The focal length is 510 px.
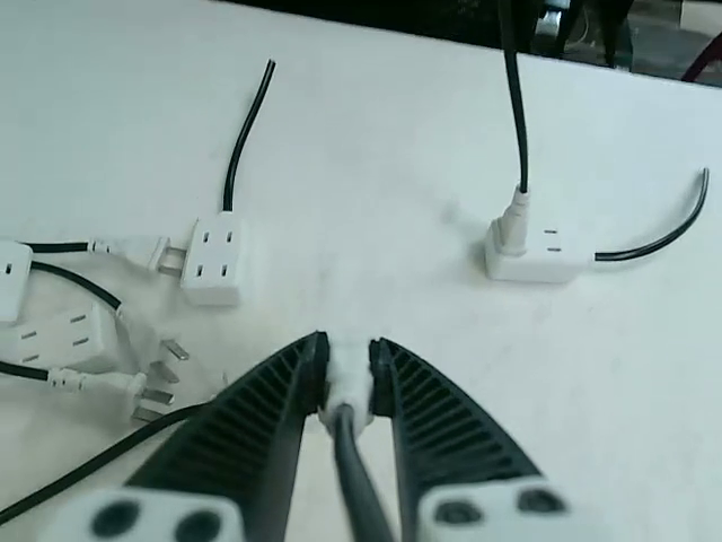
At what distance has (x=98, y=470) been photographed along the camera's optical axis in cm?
21.2

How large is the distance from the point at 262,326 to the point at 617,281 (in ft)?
0.622

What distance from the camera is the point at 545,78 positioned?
0.366m

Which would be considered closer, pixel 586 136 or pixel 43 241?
pixel 43 241

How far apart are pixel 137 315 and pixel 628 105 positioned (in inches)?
13.36

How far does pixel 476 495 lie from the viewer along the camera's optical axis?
0.076m

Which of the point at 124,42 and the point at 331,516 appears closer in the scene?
the point at 331,516

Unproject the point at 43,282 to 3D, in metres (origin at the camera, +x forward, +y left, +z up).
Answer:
(0.257, 0.166, -0.006)

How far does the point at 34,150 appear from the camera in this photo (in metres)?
0.305

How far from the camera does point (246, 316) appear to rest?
253 mm

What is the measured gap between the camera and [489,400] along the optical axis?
0.778ft

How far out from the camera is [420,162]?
317 mm

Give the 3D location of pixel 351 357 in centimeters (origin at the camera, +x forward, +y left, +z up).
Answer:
(12.5, 0.6, -2.1)

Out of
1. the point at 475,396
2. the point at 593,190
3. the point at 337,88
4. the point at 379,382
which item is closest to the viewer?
the point at 379,382

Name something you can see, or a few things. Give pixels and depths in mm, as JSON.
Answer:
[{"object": "white two-prong plug", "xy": [346, 381], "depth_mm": 119}, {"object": "seated plug", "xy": [516, 219], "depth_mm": 241}, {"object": "outlet", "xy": [67, 329], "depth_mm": 228}]

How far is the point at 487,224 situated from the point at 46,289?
0.235m

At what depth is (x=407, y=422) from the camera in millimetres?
99

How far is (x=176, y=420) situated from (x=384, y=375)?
14.1cm
